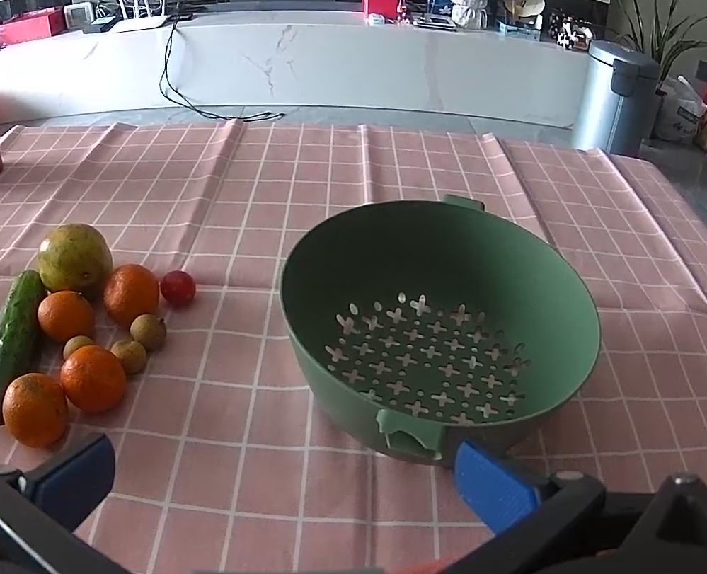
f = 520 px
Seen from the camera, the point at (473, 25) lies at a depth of 66.6 inches.
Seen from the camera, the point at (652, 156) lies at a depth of 69.2 inches.
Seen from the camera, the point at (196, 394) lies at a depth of 12.9 inches.
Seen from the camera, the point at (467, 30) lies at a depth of 65.3 inches.
